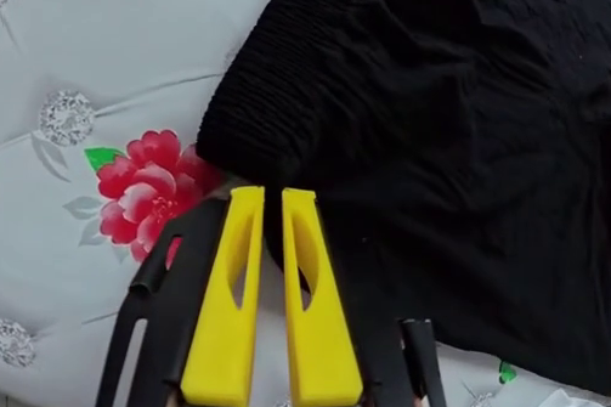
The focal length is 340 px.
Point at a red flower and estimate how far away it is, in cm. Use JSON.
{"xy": [147, 186], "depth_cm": 18.5}
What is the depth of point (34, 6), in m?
0.16
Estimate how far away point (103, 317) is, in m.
0.17
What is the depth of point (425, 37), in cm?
23.1
